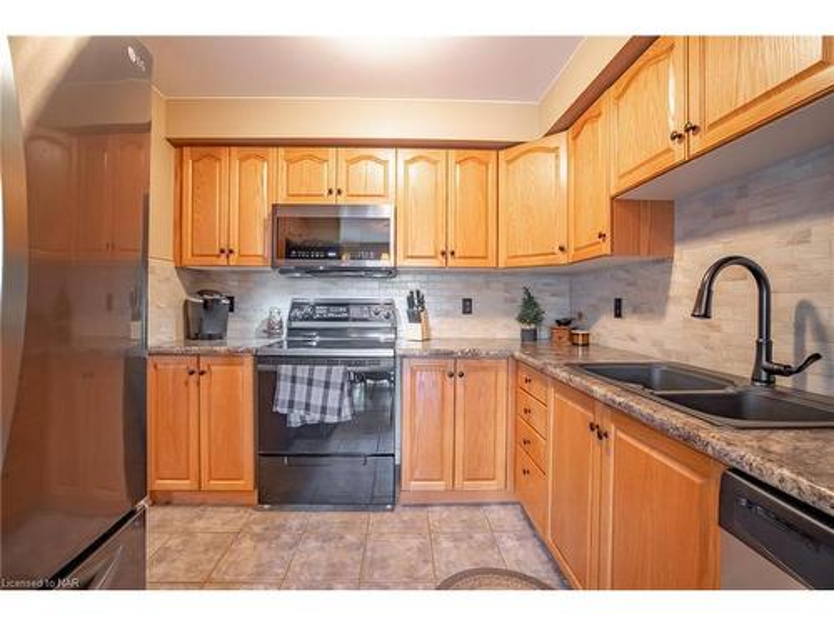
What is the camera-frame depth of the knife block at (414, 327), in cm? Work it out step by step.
Edges: (422, 311), (422, 341)
Physical size parallel to the image plane ~ 20.4 cm
Size in pixels = 341 - 311 = 30 px
Focal length ~ 370 px
Depth = focal length * physical size / size in pixels = 370 * 20.4 / 30 = 251.6 cm
